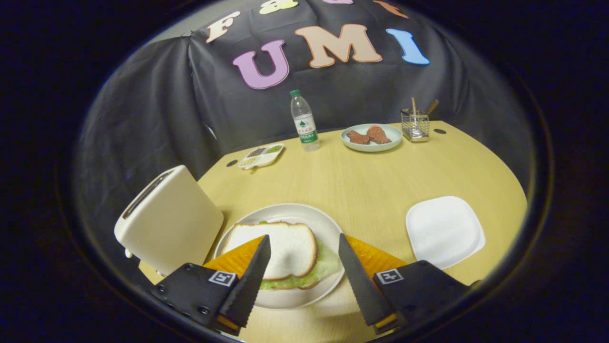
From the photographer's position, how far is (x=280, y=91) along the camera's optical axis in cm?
73.6

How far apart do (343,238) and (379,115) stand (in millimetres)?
814

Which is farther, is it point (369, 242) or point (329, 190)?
point (329, 190)

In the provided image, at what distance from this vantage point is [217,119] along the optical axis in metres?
0.829

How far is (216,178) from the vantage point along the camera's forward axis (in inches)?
22.38

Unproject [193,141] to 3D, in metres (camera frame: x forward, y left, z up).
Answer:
(0.747, 0.712, 0.254)

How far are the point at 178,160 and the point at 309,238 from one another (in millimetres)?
908

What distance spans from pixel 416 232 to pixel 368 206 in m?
0.110

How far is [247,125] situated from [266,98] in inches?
9.07

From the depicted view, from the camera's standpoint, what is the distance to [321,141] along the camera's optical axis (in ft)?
2.019

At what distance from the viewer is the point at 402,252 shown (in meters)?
0.169

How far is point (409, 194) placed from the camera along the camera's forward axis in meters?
0.264

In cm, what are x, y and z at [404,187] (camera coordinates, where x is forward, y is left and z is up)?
(28.4, -20.1, -2.4)

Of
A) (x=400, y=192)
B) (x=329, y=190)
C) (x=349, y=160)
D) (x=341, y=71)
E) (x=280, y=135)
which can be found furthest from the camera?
(x=280, y=135)

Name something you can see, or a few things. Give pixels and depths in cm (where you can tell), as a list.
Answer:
- small divided dish (261,155): 59.4 cm
- water bottle (304,122)
- round white plate (304,216): 26.5 cm
- cream toaster (169,221)
- square white tray (445,229)
- wooden table (371,186): 31.8 cm

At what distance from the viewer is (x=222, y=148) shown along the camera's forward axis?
0.941m

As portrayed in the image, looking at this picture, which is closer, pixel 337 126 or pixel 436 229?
pixel 436 229

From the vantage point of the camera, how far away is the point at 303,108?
0.469 metres
